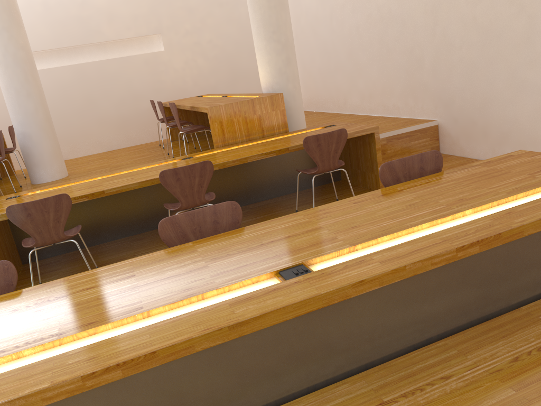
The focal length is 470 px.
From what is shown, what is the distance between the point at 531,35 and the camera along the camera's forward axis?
3875mm

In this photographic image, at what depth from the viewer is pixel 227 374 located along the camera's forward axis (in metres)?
1.33

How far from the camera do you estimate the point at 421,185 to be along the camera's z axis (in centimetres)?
221

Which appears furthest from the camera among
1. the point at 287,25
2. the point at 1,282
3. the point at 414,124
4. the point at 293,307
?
the point at 414,124

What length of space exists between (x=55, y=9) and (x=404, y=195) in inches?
263

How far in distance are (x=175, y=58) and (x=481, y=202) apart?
6623mm

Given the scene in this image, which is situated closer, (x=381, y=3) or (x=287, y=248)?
(x=287, y=248)

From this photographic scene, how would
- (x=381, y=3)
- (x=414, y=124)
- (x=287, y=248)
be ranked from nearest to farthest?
(x=287, y=248), (x=414, y=124), (x=381, y=3)

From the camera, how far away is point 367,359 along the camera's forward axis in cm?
150

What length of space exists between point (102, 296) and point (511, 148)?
402cm

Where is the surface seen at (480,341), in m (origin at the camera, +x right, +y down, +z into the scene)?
(0.69, 0.45, 1.53)

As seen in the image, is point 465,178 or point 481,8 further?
point 481,8

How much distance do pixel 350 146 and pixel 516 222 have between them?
9.76 ft

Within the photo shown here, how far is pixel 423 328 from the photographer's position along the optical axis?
5.11 ft

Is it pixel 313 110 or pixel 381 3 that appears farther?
pixel 313 110

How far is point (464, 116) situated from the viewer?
4.81m

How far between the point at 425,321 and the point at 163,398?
86 cm

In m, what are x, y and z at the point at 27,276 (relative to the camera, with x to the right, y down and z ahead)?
(-1.92, 0.58, 3.69)

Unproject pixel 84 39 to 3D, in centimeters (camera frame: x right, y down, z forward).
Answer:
(-281, -246, 708)

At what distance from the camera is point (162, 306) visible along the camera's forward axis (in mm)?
1464

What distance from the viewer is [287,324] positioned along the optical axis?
1370 mm

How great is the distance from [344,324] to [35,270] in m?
3.18

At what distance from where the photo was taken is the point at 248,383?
1.37m
